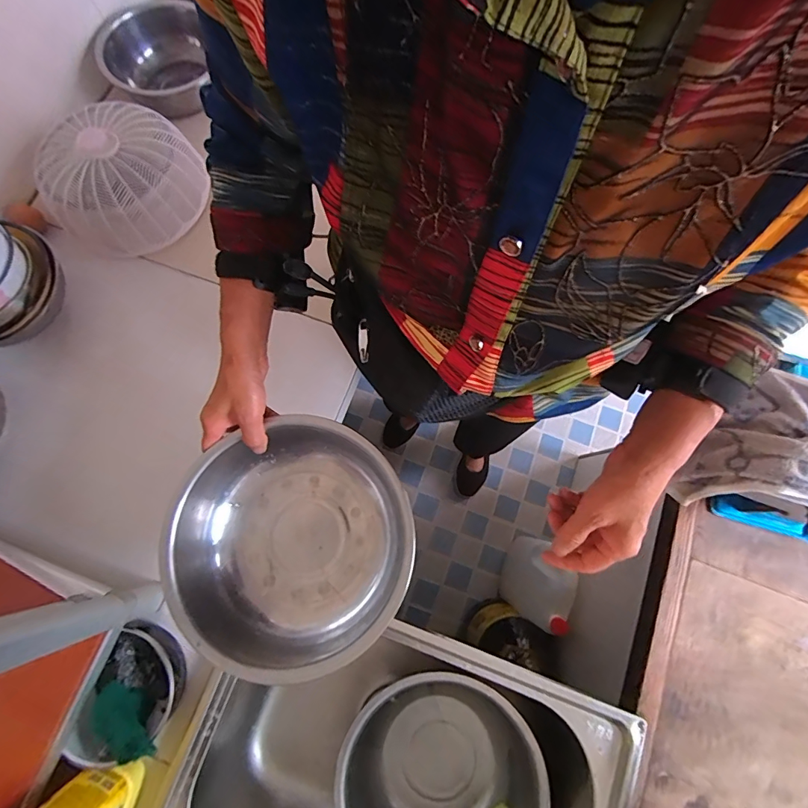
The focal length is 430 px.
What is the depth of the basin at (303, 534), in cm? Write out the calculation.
Opposite edges: (288, 414), (288, 684)
Real span ~ 28.8 cm
Span in the image = 684 - 414 = 270 px
Distance from the camera = focal length * real span / span in the image = 430 * 28.8 / 270 = 45.9 cm
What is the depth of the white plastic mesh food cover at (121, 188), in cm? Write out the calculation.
Opposite edges: (34, 178), (208, 178)
Real span ~ 26.0 cm
Span in the image = 208 - 34 = 174 px
Distance from the camera = focal length * real span / span in the image = 430 * 26.0 / 174 = 64.3 cm
